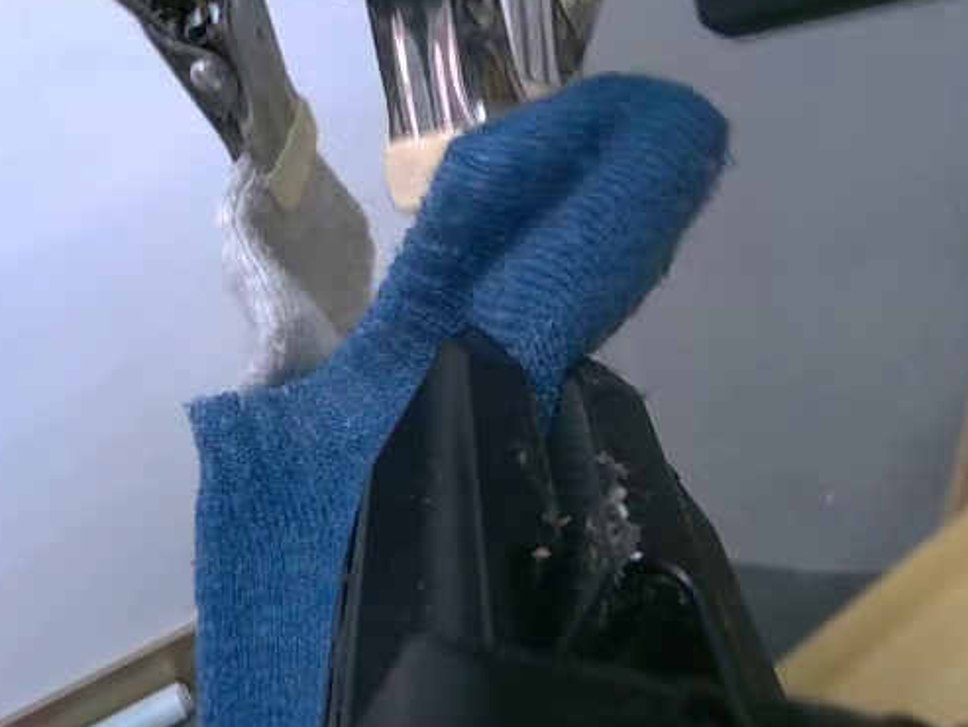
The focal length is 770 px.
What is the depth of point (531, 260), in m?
0.095
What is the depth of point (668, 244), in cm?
10.2
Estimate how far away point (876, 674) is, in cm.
24.0
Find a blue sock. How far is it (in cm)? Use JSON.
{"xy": [556, 213], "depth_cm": 9.8}
